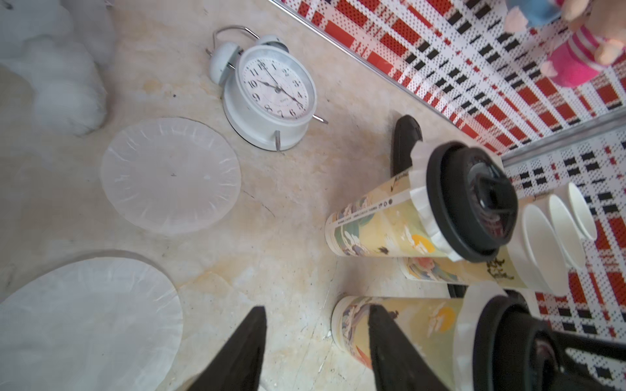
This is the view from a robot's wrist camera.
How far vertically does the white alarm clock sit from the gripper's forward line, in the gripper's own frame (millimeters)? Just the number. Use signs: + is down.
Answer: -68
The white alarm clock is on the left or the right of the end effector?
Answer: left
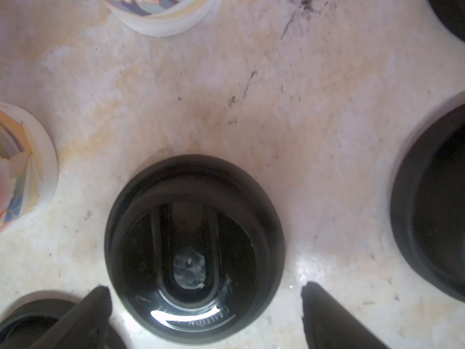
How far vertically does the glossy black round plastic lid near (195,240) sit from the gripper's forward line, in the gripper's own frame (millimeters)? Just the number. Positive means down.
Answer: -17
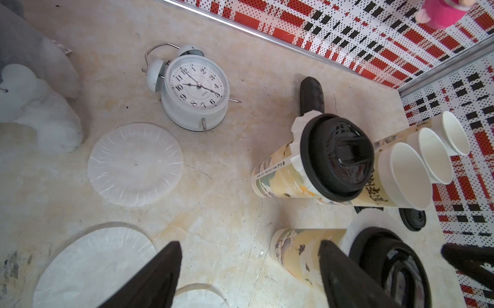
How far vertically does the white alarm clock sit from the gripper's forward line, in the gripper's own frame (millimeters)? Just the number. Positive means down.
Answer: -56
